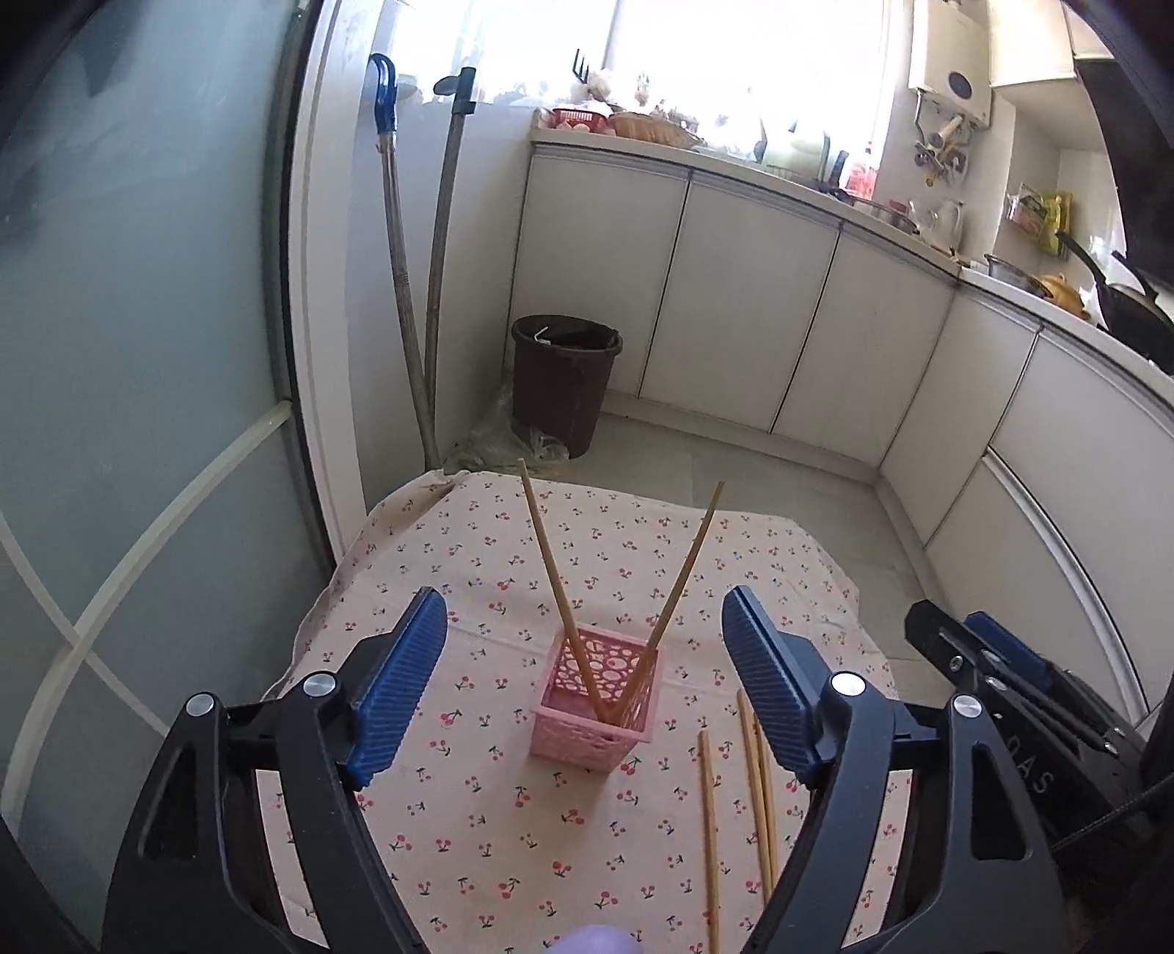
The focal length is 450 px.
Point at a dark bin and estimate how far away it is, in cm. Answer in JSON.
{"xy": [564, 356], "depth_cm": 93.4}
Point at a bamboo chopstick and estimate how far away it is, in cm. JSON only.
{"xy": [650, 657], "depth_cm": 29.5}
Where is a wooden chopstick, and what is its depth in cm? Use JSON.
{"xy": [580, 647], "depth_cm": 30.5}
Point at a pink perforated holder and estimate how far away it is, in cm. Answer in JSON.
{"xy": [569, 733], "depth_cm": 26.9}
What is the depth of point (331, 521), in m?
0.406
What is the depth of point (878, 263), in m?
0.908
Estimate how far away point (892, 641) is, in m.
0.783
